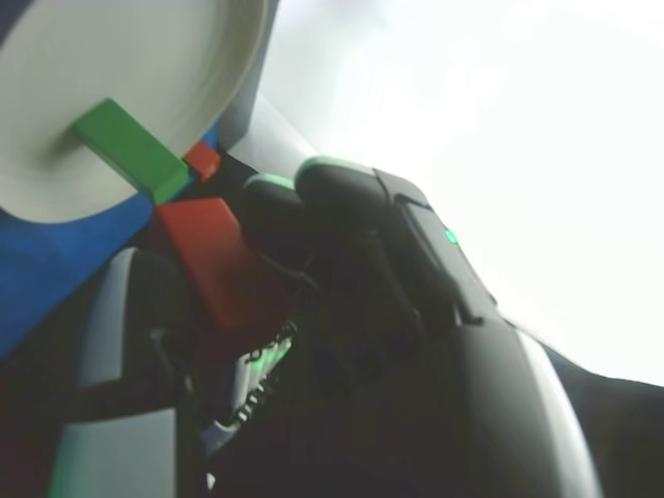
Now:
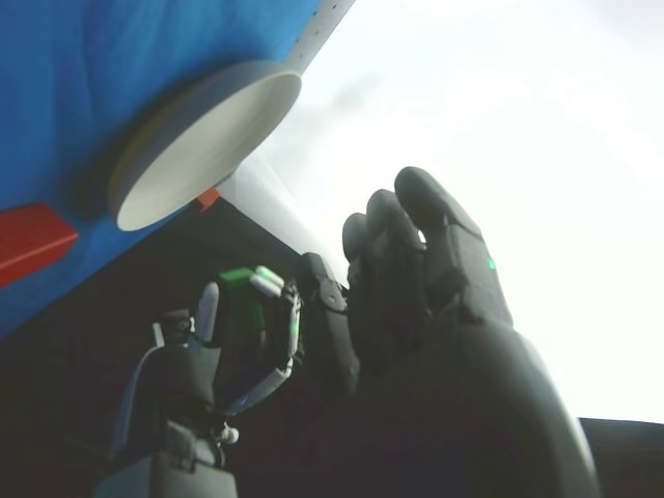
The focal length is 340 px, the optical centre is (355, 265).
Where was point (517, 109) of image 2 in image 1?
out of view
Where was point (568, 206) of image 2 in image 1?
out of view
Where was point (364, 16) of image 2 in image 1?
out of view
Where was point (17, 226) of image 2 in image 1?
out of view
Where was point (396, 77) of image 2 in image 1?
out of view
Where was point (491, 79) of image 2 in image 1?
out of view
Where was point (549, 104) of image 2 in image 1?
out of view
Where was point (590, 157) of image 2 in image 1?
out of view
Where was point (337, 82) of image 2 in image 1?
out of view
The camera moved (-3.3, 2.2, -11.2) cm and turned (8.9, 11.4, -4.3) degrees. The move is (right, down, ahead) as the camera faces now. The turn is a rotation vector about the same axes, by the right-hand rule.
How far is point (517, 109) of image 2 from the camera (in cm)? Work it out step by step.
Match in image 1: out of view, so can't triangulate
Depth by eye ≈ 37.2 cm
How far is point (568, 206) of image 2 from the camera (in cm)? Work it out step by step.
Match in image 1: out of view, so can't triangulate
Depth by eye ≈ 41.3 cm
